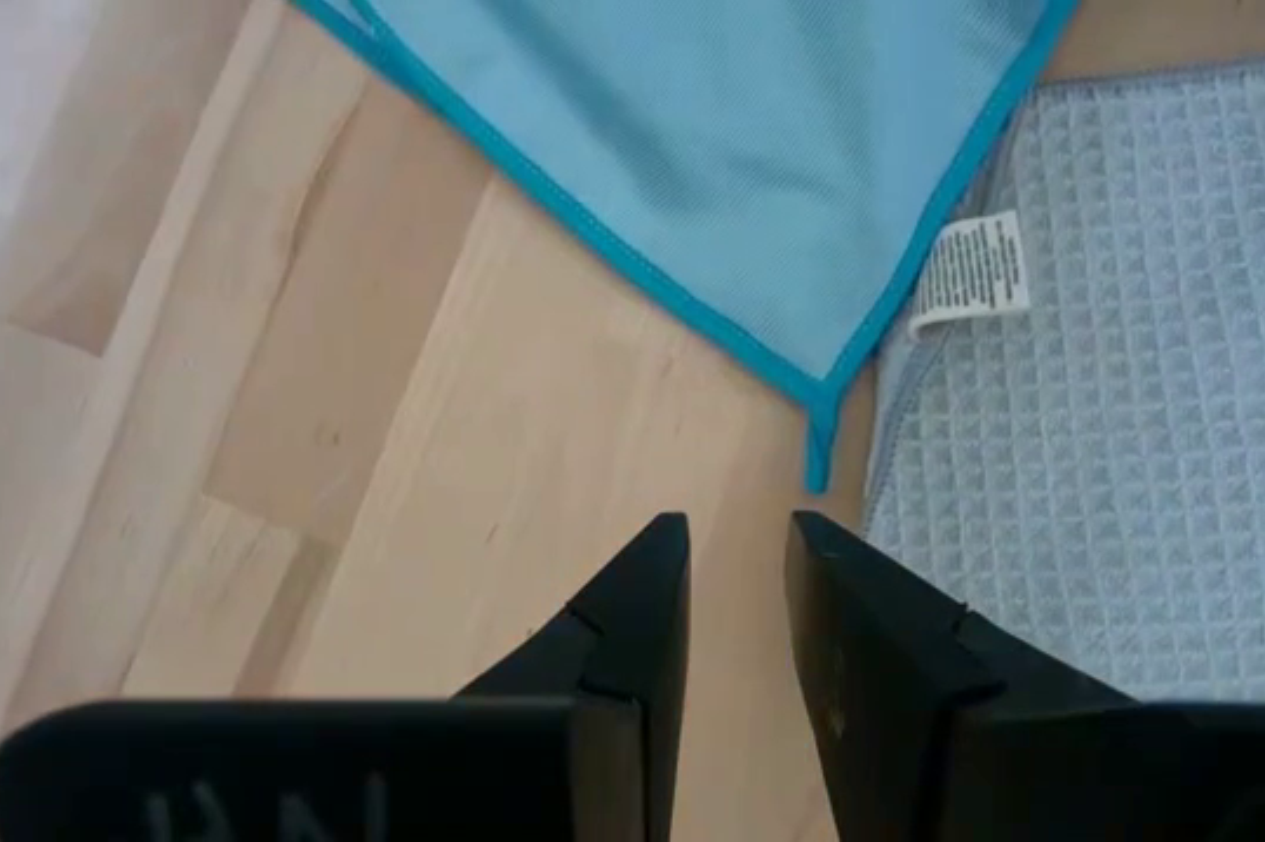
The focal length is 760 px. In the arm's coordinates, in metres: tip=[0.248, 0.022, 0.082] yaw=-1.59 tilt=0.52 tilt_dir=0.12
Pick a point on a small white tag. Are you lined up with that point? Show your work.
Small white tag: pixel (969, 288)
Where the gripper would land: (728, 556)
Offset right in the picture: about 0.062 m
Offset up in the picture: about 0.067 m
Picture right, in the arm's axes = (cos(yaw), sin(yaw)) = (cos(-1.59), sin(-1.59)) = (-0.019, -1.000)
Picture up, in the arm's axes = (-sin(yaw), cos(yaw)) = (1.000, -0.019)
Move = offset right * picture right + offset up * picture up = 0.062 * (-0.019, -1.000) + 0.067 * (1.000, -0.019) = (0.066, -0.063) m
Goal = tip + move = (0.248, 0.022) + (0.066, -0.063) = (0.314, -0.041) m
Length of the move = sqrt(0.066^2 + (-0.063)^2) = 0.091 m
Lined up (within 0.02 m)? 0.091 >= 0.02, so no
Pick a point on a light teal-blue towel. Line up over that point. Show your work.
Light teal-blue towel: pixel (751, 135)
Where the gripper would land: (728, 556)
Offset right in the picture: about 0.008 m
Offset up in the picture: about 0.112 m
Picture right, in the arm's axes = (cos(yaw), sin(yaw)) = (cos(-1.59), sin(-1.59)) = (-0.019, -1.000)
Picture up, in the arm's axes = (-sin(yaw), cos(yaw)) = (1.000, -0.019)
Move = offset right * picture right + offset up * picture up = 0.008 * (-0.019, -1.000) + 0.112 * (1.000, -0.019) = (0.112, -0.010) m
Goal = tip + move = (0.248, 0.022) + (0.112, -0.010) = (0.360, 0.012) m
Length of the move = sqrt(0.112^2 + (-0.010)^2) = 0.112 m
Lined up before moving (within 0.02 m)? 0.112 >= 0.02, so no
